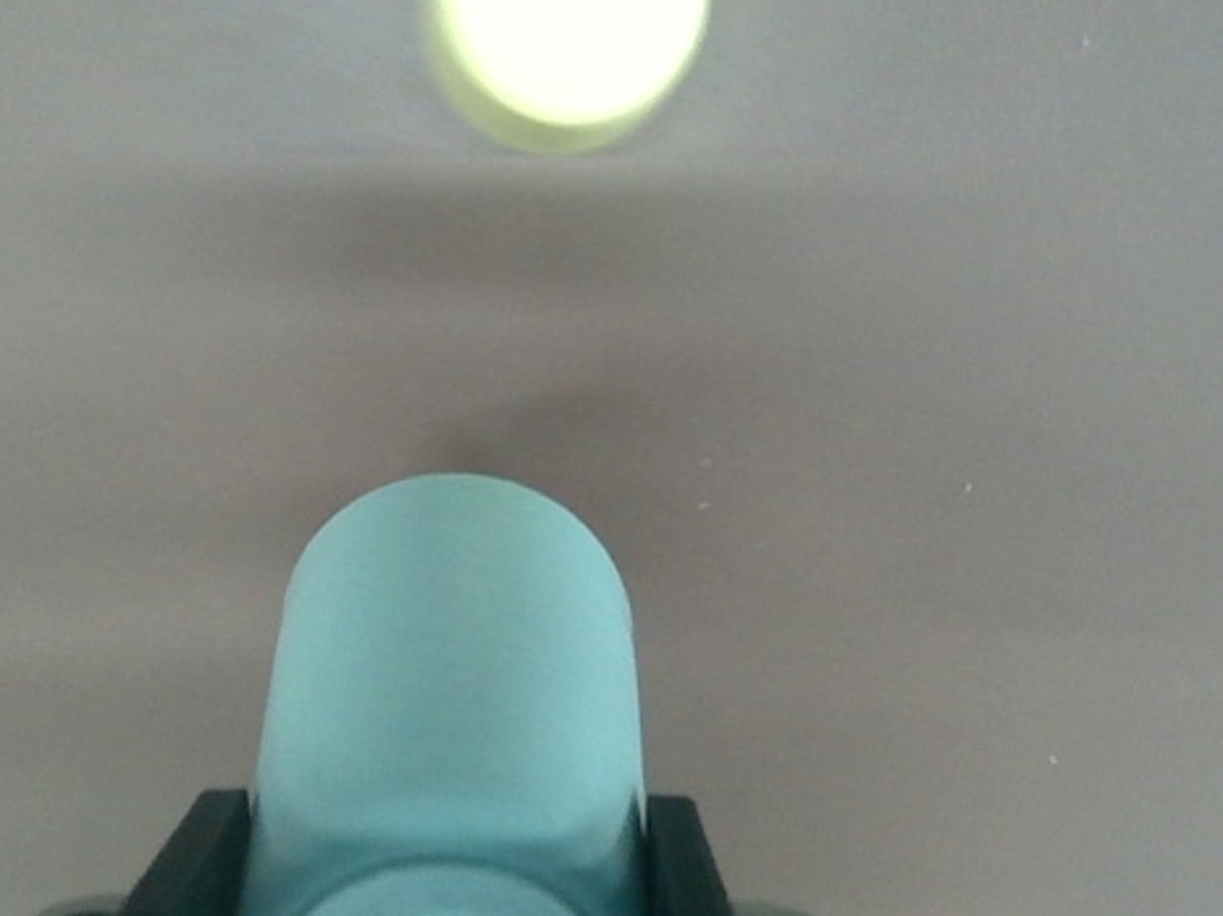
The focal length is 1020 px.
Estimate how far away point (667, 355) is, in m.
0.328
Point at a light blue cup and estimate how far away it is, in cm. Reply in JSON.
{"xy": [442, 904], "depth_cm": 12.5}
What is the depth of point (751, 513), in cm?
34.6
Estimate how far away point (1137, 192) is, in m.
0.312
